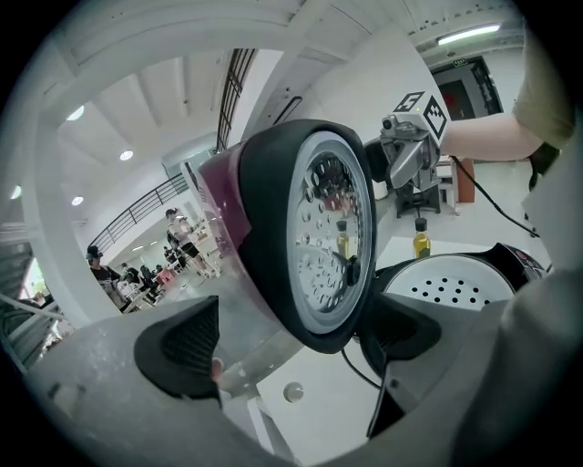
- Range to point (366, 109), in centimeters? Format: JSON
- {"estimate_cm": 166.7}
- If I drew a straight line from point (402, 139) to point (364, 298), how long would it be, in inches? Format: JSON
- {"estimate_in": 10.3}
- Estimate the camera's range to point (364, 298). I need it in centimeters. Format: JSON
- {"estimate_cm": 19.8}
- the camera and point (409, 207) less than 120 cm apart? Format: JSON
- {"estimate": false}
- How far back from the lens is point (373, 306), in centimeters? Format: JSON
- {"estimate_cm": 9.4}
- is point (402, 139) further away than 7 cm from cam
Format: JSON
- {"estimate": true}
